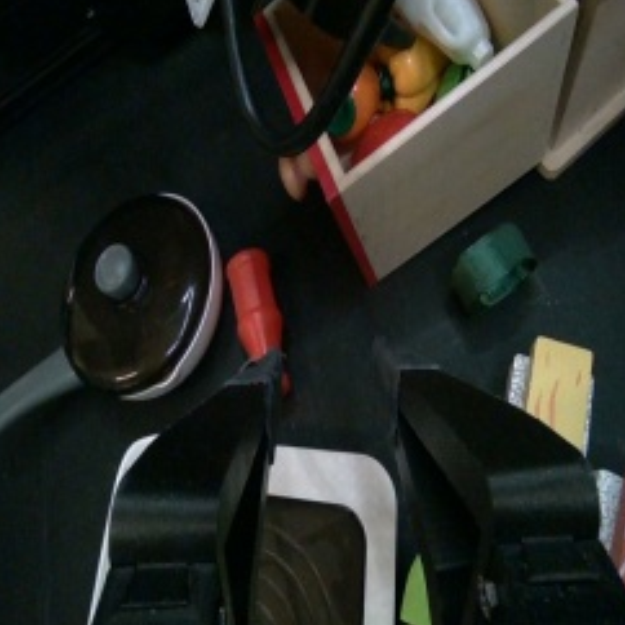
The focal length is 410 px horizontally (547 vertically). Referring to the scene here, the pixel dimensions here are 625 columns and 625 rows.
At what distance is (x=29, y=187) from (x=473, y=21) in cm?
42.6

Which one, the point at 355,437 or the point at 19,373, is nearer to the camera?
the point at 355,437

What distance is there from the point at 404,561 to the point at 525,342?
120 mm

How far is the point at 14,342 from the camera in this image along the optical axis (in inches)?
14.02

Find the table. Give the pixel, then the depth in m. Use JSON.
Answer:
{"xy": [83, 143], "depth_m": 0.409}

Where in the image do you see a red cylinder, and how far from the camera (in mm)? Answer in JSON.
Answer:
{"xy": [254, 303], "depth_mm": 263}

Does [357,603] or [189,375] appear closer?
[357,603]

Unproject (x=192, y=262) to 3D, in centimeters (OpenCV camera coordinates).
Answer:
(-8.1, -2.5, 27.1)

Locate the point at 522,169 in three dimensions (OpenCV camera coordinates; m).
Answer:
(0.134, -0.068, 0.257)

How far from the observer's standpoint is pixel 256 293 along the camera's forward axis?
0.871 ft

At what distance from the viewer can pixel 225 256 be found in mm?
319

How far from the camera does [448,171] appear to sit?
222 mm

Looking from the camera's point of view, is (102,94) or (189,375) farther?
(102,94)

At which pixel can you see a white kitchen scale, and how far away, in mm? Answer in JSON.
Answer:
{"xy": [313, 541], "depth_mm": 215}

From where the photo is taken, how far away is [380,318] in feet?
0.888

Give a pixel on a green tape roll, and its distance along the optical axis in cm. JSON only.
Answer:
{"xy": [497, 267], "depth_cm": 21.9}

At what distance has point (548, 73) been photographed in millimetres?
202

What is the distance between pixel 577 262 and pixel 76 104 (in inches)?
18.76

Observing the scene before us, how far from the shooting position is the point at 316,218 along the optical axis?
30.7 centimetres

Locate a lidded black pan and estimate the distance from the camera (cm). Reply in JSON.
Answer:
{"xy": [133, 303], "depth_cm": 26.6}

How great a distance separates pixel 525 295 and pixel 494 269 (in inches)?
1.83

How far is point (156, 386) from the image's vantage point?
0.261 meters
